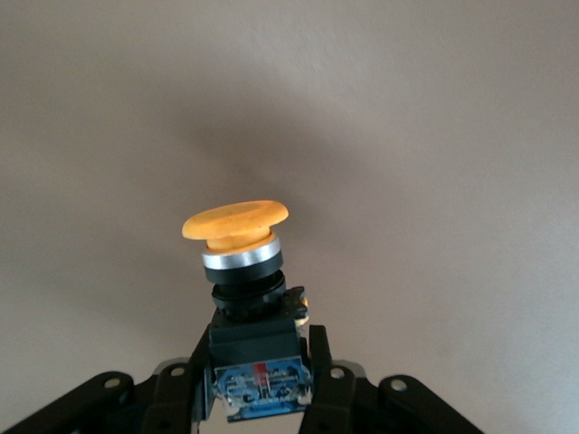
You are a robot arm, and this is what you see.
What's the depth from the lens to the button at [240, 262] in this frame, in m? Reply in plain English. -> I'd estimate 0.136 meters.
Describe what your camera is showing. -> A yellow-orange mushroom-shaped push button with a silver collar and a blue block at its base sits between black gripper parts, against a plain pale background.
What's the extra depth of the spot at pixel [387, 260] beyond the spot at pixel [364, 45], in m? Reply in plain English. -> Depth difference is 0.071 meters.
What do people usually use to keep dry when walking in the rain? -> An umbrella
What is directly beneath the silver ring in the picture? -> A black collar is directly beneath the silver ring.
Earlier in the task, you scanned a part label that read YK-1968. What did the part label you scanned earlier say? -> YK-1968
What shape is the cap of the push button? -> It is a round, mushroom-like disc.
